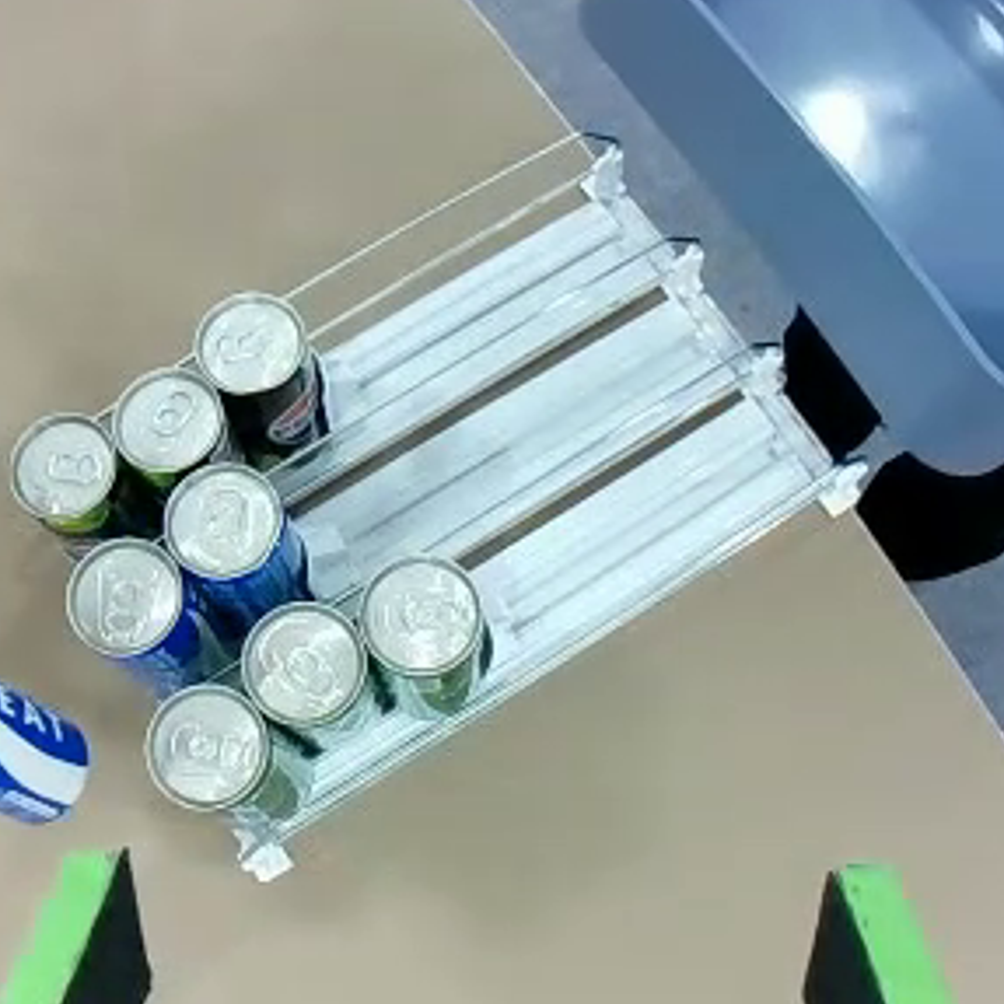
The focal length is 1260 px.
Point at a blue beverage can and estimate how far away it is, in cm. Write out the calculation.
Pixel: (232, 540)
Edges: (190, 572), (286, 514)
Apparent span = sqrt((286 - 190)^2 + (572 - 514)^2) = 112 px
Physical span ≈ 4.8 cm
Depth = focal length * physical span / apparent span = 1260 * 4.8 / 112 = 54.0 cm
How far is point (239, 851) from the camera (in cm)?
63.0
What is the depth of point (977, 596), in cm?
158.1
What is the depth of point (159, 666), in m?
0.573
